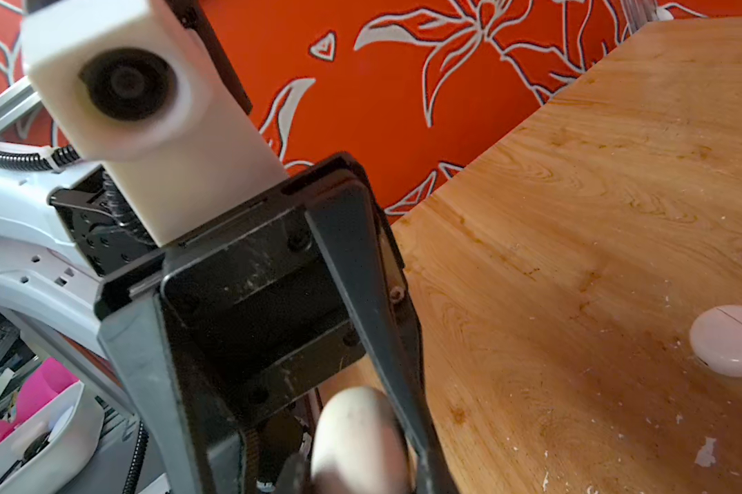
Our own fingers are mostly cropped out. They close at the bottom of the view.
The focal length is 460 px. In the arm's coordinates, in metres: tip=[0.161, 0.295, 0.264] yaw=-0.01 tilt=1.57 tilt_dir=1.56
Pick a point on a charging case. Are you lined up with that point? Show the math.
Charging case: at (362, 457)
Going straight down, the gripper lands at: (370, 478)
Offset right in the image ≈ 0.008 m
Offset up in the image ≈ -0.008 m, ignoring height (the point only appears above the landing spot because of the viewpoint)
Image right, in the arm's axes = (cos(yaw), sin(yaw)) = (cos(-0.01), sin(-0.01)) = (1.000, -0.010)
Image up, in the arm's axes = (-sin(yaw), cos(yaw)) = (0.010, 1.000)
Move = offset right × image right + offset up × image up = 0.008 × (1.000, -0.010) + (-0.008) × (0.010, 1.000) = (0.008, -0.008) m
New position = tip + move = (0.161, 0.295) + (0.008, -0.008) = (0.169, 0.287) m
Distance to move = √(0.008² + (-0.008)²) = 0.011 m
Lined up (within 0.02 m)? 0.011 < 0.02, so yes
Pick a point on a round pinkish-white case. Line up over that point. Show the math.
Round pinkish-white case: at (738, 339)
Going straight down, the gripper lands at: (370, 478)
Offset right in the image ≈ 0.146 m
Offset up in the image ≈ 0.179 m
Image right, in the arm's axes = (cos(yaw), sin(yaw)) = (cos(-0.01), sin(-0.01)) = (1.000, -0.010)
Image up, in the arm's axes = (-sin(yaw), cos(yaw)) = (0.010, 1.000)
Move = offset right × image right + offset up × image up = 0.146 × (1.000, -0.010) + 0.179 × (0.010, 1.000) = (0.148, 0.178) m
New position = tip + move = (0.161, 0.295) + (0.148, 0.178) = (0.309, 0.473) m
Distance to move = √(0.148² + 0.178²) = 0.231 m
Lined up already (within 0.02 m)? 0.231 ≥ 0.02, so no
